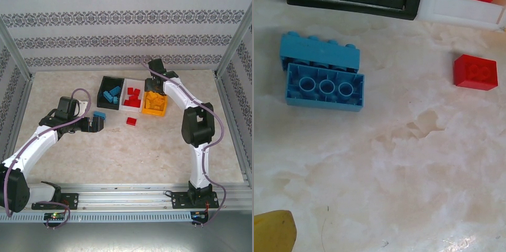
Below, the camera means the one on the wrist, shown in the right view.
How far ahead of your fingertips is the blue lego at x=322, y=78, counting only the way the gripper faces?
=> 5.8 in
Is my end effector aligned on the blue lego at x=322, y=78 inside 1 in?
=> no
